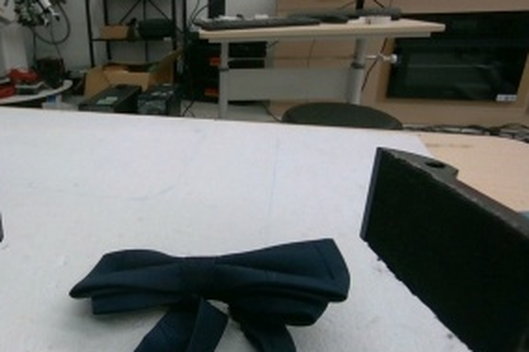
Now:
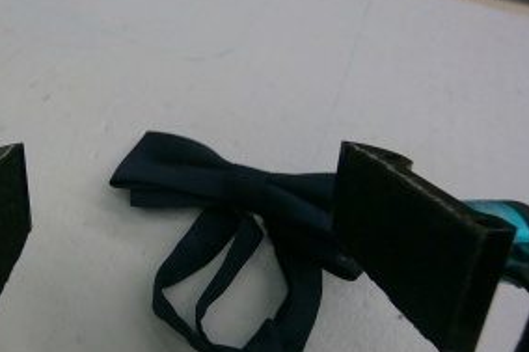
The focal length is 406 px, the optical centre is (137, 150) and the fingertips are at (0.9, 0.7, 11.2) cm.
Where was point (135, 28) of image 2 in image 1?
[84, 185]
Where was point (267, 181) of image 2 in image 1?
[217, 263]
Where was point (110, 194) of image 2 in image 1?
[73, 316]
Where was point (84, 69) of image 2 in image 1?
[41, 220]
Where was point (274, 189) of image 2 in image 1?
[226, 266]
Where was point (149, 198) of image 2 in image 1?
[111, 302]
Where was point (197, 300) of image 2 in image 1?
out of view
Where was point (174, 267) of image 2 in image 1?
out of view
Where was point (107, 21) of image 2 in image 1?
[58, 183]
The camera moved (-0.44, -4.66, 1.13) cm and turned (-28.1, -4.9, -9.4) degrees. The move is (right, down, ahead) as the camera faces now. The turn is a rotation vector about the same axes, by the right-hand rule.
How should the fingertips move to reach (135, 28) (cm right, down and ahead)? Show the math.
In image 1: (84, 185)
Lens distortion: small
Without the rotation = (84, 185) rotated by (28.1, 4.9, 9.4) degrees = (129, -30)
Parallax in y = -30 − 28 = -58 px
Pixels from centre = -30 − 150 = -180 px
Depth = (focal length × move down − pixels from centre × move ahead) ÷ parallax = (406 × (-4.66) − (-180) × 1.13) ÷ (-58) = (-1891.96 − (-203.4)) ÷ (-58) = -1688.56 ÷ (-58) = 29.1 cm
Right of the camera = (x − centre x) × depth ÷ focal length = (135 − 137) × 29.1 ÷ 406 = -0.1 cm
Down from the camera = (y − centre y) × depth ÷ focal length = (28 − 150) × 29.1 ÷ 406 = -8.7 cm
From the fingertips = (right, down, depth) − fingertips = (-0.1, -8.7, 29.1) − (0.9, 0.7, 11.2) = (-1.0, -9.4, 17.9) cm
Between the fingers? no
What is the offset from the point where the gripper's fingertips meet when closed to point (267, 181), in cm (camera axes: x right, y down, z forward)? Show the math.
In image 1: (217, 263)
Lens distortion: small
Without the rotation = (217, 263) rotated by (28.1, 4.9, 9.4) degrees = (249, 75)
Parallax in y = 75 − 181 = -106 px
Pixels from centre = 75 − 150 = -75 px
Depth = (focal length × move down − pixels from centre × move ahead) ÷ parallax = (406 × (-4.66) − (-75) × 1.13) ÷ (-106) = (-1891.96 − (-84.75)) ÷ (-106) = -1807.21 ÷ (-106) = 17.0 cm
Right of the camera = (x − centre x) × depth ÷ focal length = (267 − 137) × 17.0 ÷ 406 = 5.4 cm
Down from the camera = (y − centre y) × depth ÷ focal length = (181 − 150) × 17.0 ÷ 406 = 1.3 cm
From the fingertips = (right, down, depth) − fingertips = (5.4, 1.3, 17.0) − (0.9, 0.7, 11.2) = (4.5, 0.6, 5.8) cm
Between the fingers? no
